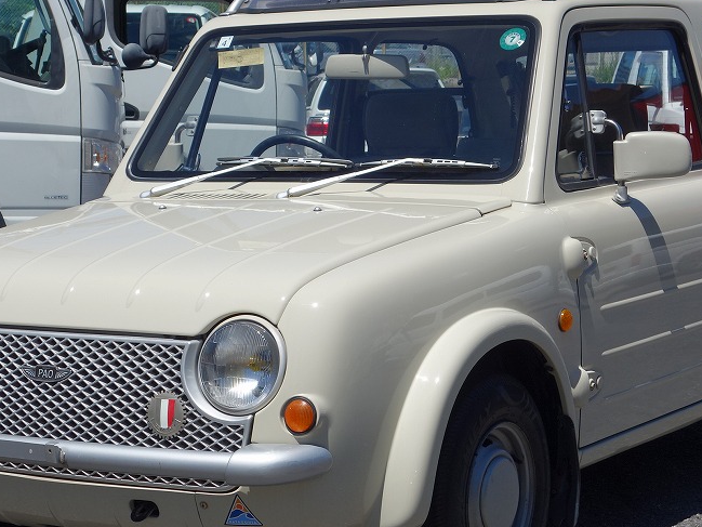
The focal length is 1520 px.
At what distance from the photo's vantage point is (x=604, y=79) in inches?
207

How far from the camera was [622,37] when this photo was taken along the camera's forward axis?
211 inches

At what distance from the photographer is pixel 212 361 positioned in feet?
12.5

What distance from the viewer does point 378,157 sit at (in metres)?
5.10

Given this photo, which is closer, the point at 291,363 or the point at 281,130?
the point at 291,363

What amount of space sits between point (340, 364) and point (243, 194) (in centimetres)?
149

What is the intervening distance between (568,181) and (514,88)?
351 millimetres

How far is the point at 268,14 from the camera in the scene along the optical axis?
558 centimetres

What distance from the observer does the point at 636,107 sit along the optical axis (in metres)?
5.49

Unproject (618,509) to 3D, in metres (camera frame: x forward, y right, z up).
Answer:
(5.49, 0.97, -0.89)

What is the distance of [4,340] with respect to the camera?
4.05 m

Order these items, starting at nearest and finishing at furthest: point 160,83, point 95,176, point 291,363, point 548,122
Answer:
point 291,363, point 548,122, point 95,176, point 160,83

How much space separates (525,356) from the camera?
14.7 ft

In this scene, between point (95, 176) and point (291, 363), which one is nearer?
point (291, 363)

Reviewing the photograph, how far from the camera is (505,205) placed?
4.66m

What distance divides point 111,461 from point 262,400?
1.40 feet

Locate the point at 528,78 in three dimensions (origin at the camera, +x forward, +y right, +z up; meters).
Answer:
(4.88, 0.57, 0.59)

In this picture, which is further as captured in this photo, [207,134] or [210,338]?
[207,134]

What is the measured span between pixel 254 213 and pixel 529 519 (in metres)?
1.25

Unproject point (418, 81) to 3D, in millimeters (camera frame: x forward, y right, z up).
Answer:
(5128, 226, 613)

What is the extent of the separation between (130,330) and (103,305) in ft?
0.39

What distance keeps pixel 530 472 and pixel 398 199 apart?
3.23 ft

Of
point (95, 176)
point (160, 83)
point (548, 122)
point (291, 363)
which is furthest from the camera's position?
point (160, 83)
